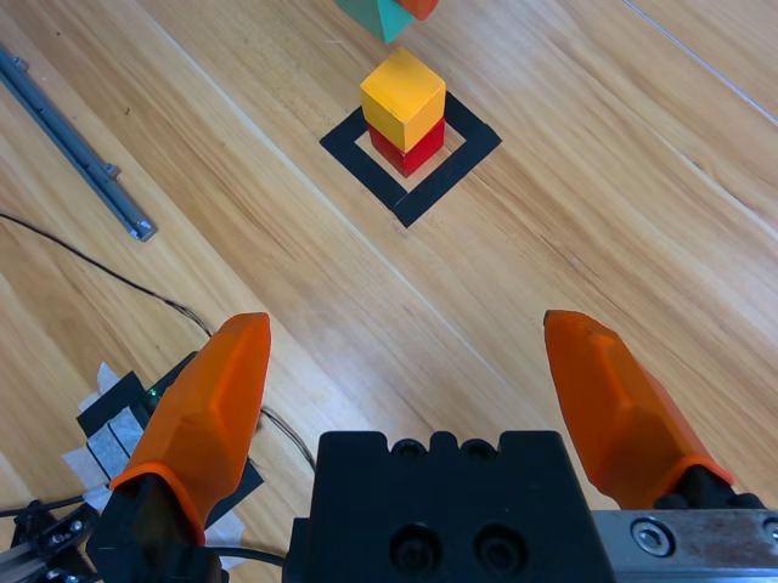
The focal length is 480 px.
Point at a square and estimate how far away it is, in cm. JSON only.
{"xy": [409, 205], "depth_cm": 36.8}
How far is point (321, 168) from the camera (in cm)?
37.8
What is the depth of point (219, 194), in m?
0.380
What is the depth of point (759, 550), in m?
0.072
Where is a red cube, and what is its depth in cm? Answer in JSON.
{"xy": [406, 163], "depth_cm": 34.9}
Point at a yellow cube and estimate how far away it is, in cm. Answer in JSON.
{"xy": [404, 94], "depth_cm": 29.7}
